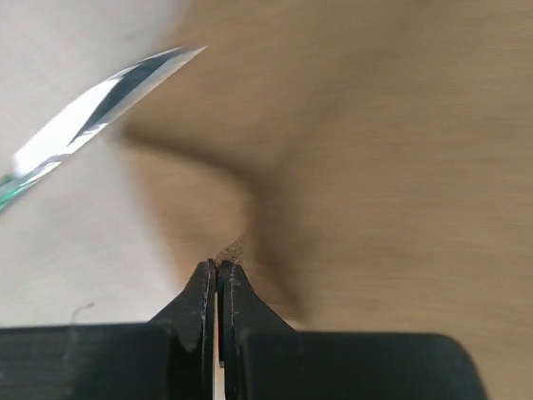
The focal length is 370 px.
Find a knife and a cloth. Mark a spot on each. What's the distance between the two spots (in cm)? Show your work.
Knife: pixel (108, 99), depth ≈ 19.1 cm
Cloth: pixel (347, 137), depth ≈ 16.9 cm
Gap across the image ≈ 11.9 cm
Depth gap = 19.1 − 16.9 = 2.2 cm
Straight-line distance = √(gap across the image² + depth gap²) = √(11.9² + 2.2²) = 12.1 cm
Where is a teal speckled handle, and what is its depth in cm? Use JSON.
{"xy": [10, 186], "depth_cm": 22.0}
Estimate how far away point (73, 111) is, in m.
0.197
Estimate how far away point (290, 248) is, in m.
0.190
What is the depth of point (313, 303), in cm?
19.5
